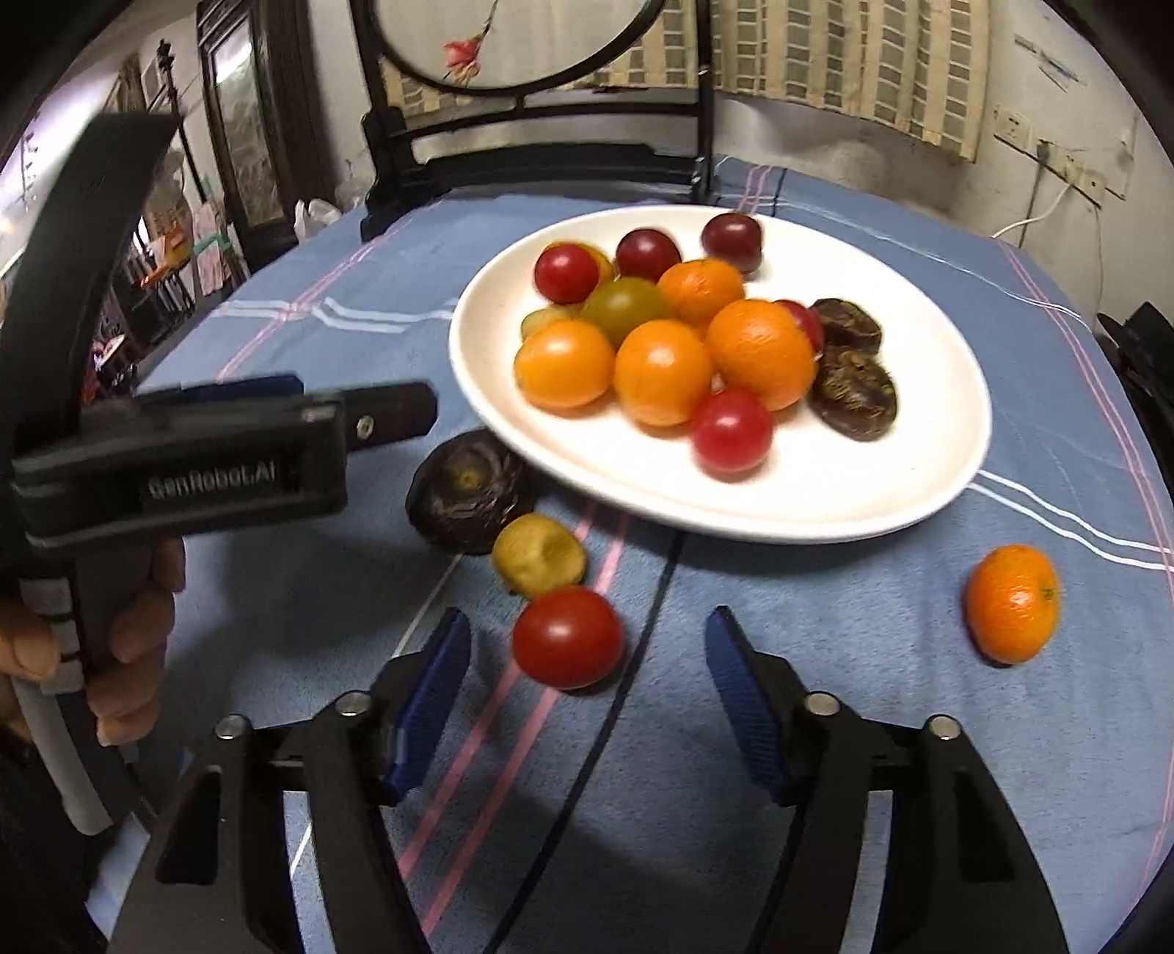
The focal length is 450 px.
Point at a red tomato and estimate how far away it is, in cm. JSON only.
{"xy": [569, 637], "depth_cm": 11.1}
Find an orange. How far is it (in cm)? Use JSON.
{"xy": [760, 349], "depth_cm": 14.7}
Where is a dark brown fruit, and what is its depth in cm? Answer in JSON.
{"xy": [853, 395], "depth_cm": 15.4}
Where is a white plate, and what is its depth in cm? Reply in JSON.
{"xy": [821, 488], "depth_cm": 15.2}
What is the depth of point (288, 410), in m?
0.070
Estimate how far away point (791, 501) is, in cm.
15.0
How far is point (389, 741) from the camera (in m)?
0.067
